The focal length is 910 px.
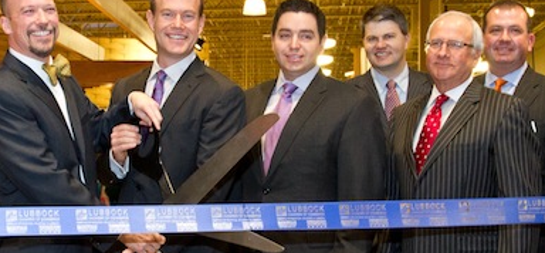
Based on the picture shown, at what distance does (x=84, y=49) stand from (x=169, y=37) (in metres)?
14.3

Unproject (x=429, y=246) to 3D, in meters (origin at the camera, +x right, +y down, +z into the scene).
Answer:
(0.56, 0.43, 3.25)

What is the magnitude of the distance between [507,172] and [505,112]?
0.21 metres

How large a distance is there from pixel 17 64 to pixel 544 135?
2156mm

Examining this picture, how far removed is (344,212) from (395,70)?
62.3 inches

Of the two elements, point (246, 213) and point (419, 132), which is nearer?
point (246, 213)

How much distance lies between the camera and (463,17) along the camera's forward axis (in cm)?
336

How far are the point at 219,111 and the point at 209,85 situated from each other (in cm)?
11

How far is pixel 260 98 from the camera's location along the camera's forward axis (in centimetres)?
349

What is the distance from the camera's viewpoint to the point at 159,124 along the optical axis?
2.84m

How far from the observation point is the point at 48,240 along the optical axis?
9.25 feet

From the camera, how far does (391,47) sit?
4.39 m

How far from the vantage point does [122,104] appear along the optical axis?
9.76 feet

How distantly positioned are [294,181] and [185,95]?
1.61 feet

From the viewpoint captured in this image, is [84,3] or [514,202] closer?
[514,202]

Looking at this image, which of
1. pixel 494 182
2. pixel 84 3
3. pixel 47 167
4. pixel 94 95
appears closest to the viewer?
pixel 47 167

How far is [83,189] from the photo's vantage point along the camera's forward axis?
2768 millimetres

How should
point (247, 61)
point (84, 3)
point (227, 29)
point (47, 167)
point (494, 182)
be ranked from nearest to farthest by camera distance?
point (47, 167) < point (494, 182) < point (84, 3) < point (227, 29) < point (247, 61)

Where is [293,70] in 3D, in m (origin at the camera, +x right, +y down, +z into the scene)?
(0.08, -0.21, 3.37)

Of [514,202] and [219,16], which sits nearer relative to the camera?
[514,202]

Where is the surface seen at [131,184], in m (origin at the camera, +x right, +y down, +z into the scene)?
(-0.48, 0.20, 3.06)

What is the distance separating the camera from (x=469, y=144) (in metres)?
3.17

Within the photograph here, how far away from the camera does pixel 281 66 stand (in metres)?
3.41
